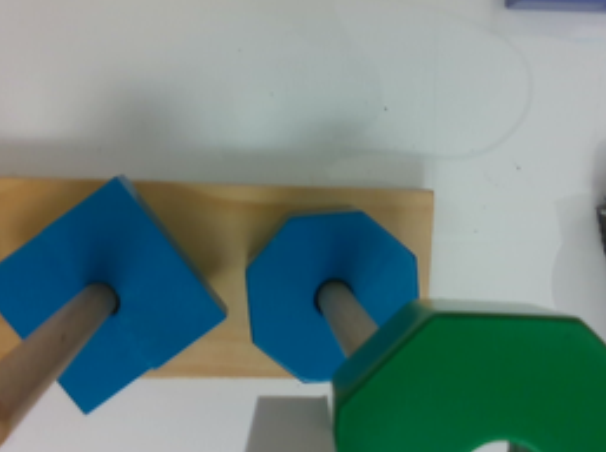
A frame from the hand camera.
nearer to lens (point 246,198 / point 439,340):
Point 439,340
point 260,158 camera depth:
33.3 cm
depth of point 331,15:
32.7 cm
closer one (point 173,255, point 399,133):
Point 173,255
